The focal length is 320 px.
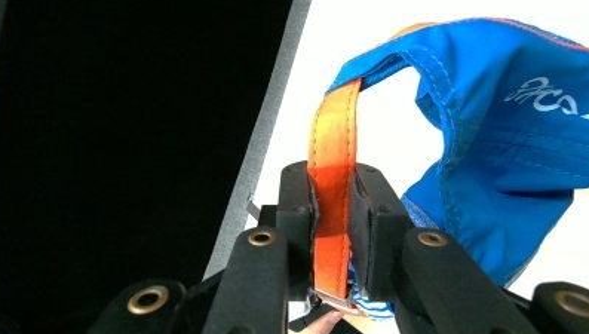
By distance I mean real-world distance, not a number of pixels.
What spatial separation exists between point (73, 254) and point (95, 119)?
0.49 m

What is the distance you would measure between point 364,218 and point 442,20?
42.7cm

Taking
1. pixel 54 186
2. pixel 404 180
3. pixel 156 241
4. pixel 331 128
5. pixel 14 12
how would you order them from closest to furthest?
pixel 331 128 → pixel 404 180 → pixel 14 12 → pixel 54 186 → pixel 156 241

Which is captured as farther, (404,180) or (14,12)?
(14,12)

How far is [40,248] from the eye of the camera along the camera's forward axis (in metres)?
1.01

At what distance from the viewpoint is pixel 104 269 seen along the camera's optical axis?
1201 millimetres

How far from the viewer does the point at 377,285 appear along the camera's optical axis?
7.9cm

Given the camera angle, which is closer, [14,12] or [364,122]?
[364,122]

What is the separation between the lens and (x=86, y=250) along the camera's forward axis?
1.12 meters

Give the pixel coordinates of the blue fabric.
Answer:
(508, 138)

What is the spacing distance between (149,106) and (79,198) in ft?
1.19

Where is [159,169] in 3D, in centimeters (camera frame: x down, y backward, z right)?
(1.0, -114.7, -47.6)

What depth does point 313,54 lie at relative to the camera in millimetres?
572

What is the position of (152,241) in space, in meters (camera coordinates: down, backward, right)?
(0.291, -1.271, -0.558)

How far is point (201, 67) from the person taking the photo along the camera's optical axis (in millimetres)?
1054

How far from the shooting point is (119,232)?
3.823 ft

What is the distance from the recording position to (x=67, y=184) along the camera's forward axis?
0.97 m

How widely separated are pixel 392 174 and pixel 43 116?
89.7cm
